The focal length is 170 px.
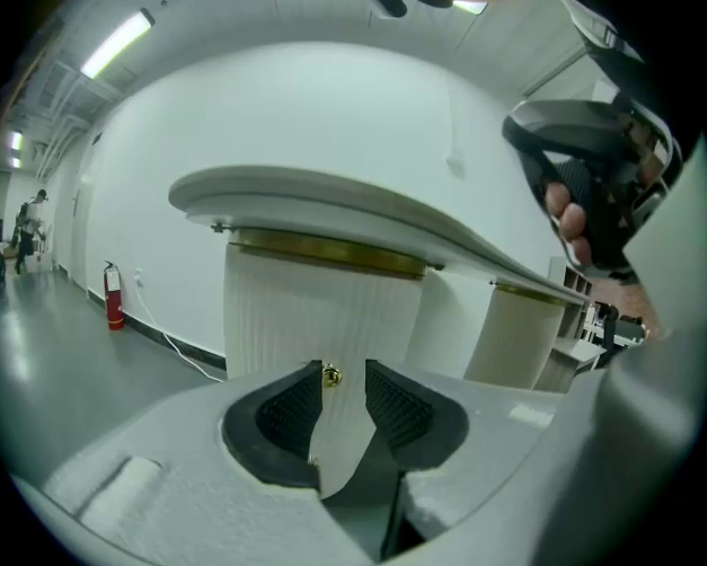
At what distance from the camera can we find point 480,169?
69.6cm

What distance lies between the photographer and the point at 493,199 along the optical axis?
2.381 ft

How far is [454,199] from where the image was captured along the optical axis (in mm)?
709

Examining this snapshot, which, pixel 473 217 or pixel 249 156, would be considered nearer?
pixel 249 156

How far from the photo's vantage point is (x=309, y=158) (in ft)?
2.075

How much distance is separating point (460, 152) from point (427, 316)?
869 millimetres

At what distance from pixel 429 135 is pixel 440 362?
1.182 metres

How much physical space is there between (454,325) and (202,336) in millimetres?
1345

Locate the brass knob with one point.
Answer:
(330,377)

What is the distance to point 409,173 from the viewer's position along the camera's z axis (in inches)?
26.57

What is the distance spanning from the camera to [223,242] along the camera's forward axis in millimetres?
659

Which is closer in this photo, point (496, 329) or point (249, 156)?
point (496, 329)

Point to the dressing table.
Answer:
(328,201)

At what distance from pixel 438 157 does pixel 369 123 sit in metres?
0.370

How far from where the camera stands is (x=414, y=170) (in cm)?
67.4

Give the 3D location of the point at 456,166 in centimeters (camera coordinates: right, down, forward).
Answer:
(52.1, -58.6, 68.0)

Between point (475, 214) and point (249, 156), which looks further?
point (475, 214)

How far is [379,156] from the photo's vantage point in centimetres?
65.3

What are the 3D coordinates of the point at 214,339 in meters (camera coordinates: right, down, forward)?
(-0.735, 0.308, 0.730)
